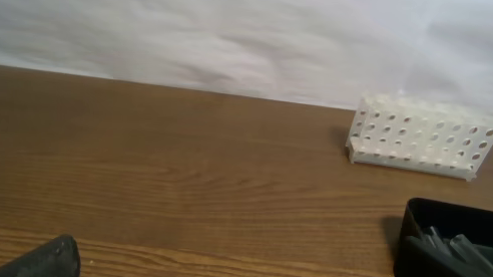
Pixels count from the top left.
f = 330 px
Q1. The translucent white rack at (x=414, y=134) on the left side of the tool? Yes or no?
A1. no

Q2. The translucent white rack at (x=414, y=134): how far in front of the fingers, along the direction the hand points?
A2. Approx. 35.0 cm.

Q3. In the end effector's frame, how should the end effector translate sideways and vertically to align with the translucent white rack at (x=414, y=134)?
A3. Right by 22.9 cm, then down by 12.6 cm.

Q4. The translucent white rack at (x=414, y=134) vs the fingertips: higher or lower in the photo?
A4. Higher.

